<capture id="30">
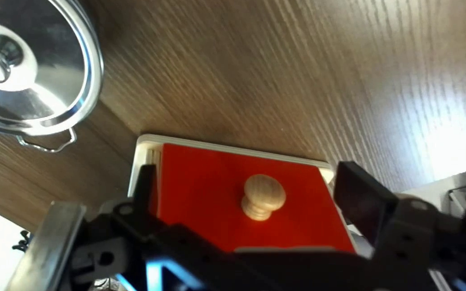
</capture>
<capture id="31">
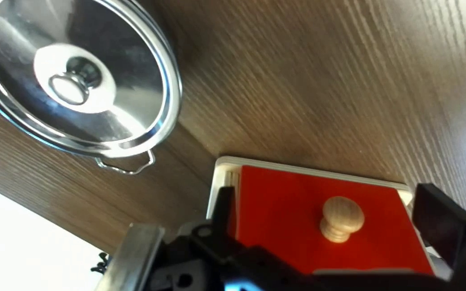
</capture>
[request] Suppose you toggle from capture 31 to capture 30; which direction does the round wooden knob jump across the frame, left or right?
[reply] Left.
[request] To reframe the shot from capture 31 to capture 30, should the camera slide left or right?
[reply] Right.
